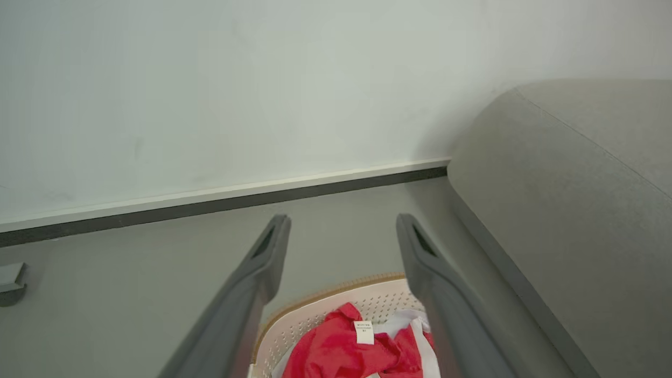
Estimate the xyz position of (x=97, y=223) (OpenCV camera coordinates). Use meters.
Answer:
(-0.518, 0.075, 0.547)

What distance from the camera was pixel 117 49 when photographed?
1.222 feet

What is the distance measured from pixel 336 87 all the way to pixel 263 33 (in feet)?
0.52

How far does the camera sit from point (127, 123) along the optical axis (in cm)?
44.2

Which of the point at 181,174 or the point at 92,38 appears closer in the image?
the point at 92,38

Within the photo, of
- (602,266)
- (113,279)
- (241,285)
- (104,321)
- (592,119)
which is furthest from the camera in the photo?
(113,279)

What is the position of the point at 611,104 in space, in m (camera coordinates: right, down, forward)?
(0.424, -0.131, 0.389)

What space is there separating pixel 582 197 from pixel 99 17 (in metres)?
0.70

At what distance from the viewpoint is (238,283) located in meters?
0.07

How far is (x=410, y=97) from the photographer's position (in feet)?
1.90

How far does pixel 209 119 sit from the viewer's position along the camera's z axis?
18.97 inches

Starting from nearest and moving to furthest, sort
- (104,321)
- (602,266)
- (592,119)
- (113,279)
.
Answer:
(602,266), (592,119), (104,321), (113,279)

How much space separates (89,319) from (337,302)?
1.457ft

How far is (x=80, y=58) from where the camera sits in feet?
1.19

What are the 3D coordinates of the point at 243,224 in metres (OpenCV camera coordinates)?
(-0.215, 0.083, 0.607)

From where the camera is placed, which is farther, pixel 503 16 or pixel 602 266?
pixel 503 16

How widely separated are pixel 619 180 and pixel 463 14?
14.77 inches

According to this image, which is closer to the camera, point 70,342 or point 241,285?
point 241,285

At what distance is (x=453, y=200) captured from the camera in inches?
24.46

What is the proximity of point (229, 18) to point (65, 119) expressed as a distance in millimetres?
312

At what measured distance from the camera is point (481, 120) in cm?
51.6

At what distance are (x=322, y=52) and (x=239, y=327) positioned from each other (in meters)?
0.48

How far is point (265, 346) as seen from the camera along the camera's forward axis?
30.8cm
